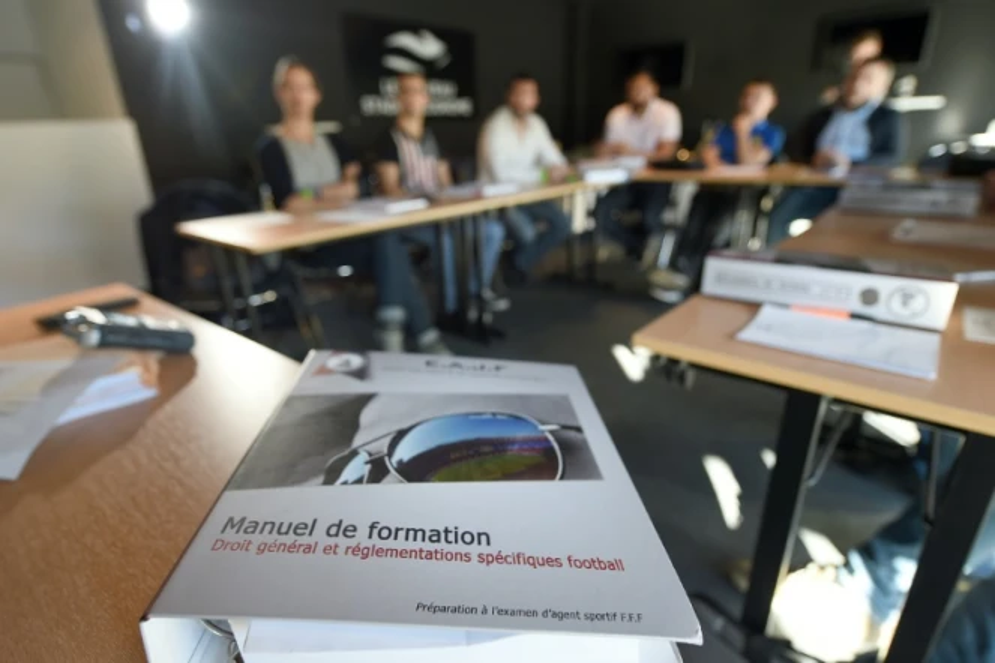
What's the grasp width for the pen on desk at pixel column 832, row 314, in inches? -> Around 0.4 inches, I'd say.
How far is it from the pen on desk at pixel column 832, row 314 over to the document on table at pixel column 847, row 341, in inches? -> Approximately 3.4 inches.
Estimate depth: the pen on desk at pixel column 832, row 314. I need it in inches. -> The pen on desk at pixel column 832, row 314 sits about 36.4 inches away.
Tell me how far into the scene the document on table at pixel column 847, row 341 sits, measured from the camera. I need it in inches. -> That's 33.4 inches.
